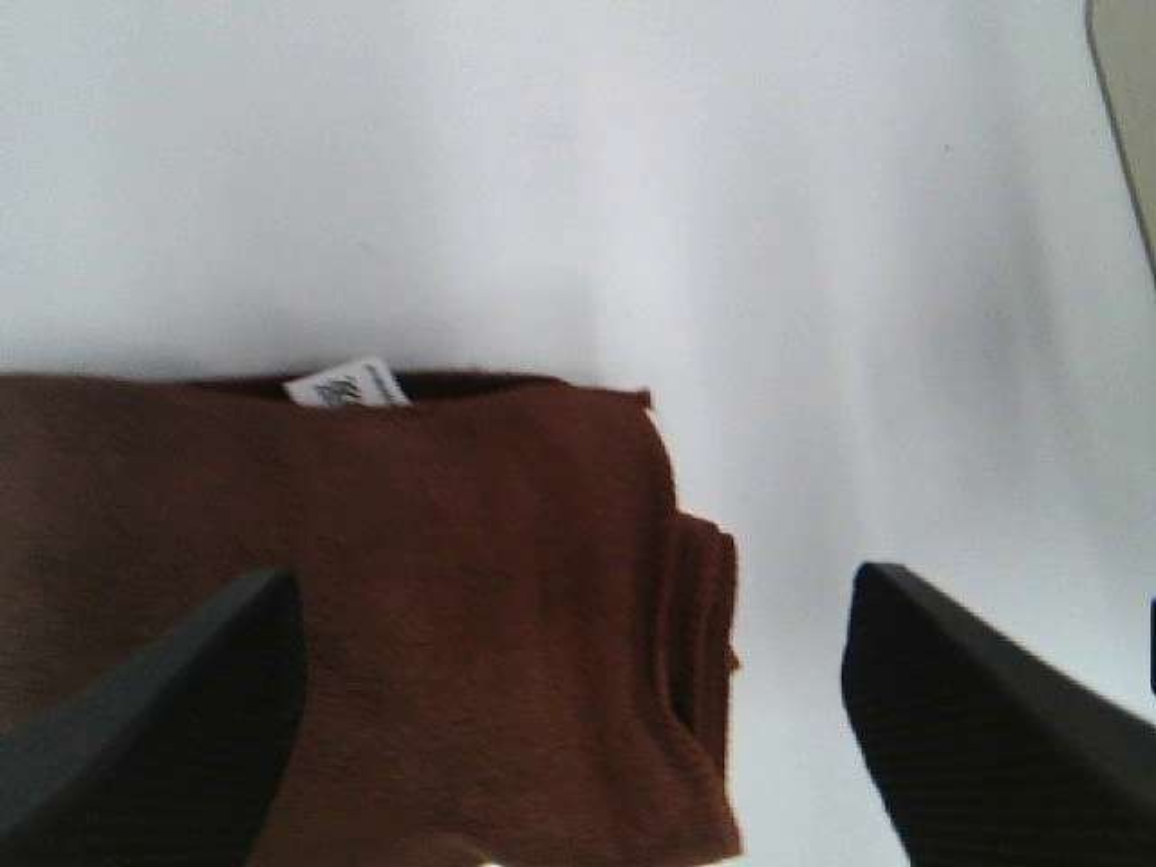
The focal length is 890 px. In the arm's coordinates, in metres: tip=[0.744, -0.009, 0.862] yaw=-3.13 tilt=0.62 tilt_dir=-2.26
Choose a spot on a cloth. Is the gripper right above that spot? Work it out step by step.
Cloth: pixel (515, 600)
Where the gripper would land: (391, 563)
Offset right in the image: about 0.031 m
Offset up in the image: about -0.009 m
Image right, in the arm's axes = (cos(yaw), sin(yaw)) = (cos(-3.13), sin(-3.13)) = (-1.000, -0.012)
Image up, in the arm's axes = (-sin(yaw), cos(yaw)) = (0.012, -1.000)
Move = offset right * image right + offset up * image up = 0.031 * (-1.000, -0.012) + (-0.009) * (0.012, -1.000) = (-0.031, 0.009) m
Goal = tip + move = (0.744, -0.009) + (-0.031, 0.009) = (0.713, 0.000) m
Distance to move = sqrt((-0.031)^2 + 0.009^2) = 0.032 m
Lined up (within 0.02 m)? 0.032 >= 0.02, so no
